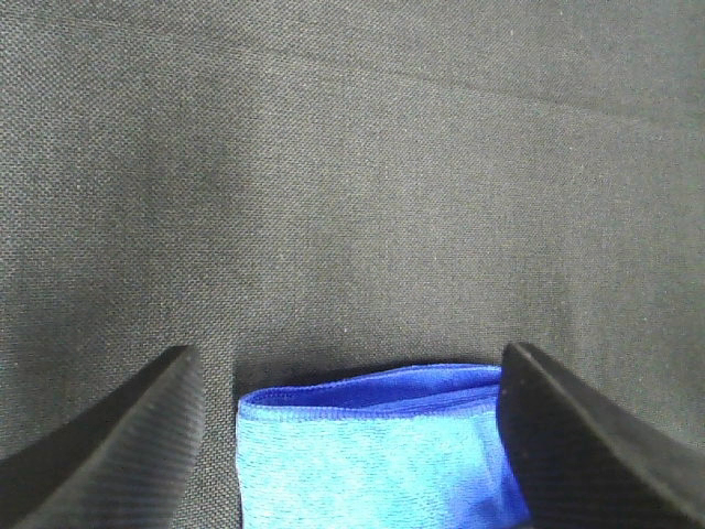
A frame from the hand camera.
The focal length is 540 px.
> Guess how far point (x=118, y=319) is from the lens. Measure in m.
0.232 m
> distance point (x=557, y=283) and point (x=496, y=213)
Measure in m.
0.065 m
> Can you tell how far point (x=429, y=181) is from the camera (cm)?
30.5 cm
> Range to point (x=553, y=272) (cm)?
34.4 cm
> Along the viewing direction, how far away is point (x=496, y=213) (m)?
0.326 m
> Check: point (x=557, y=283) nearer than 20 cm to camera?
no
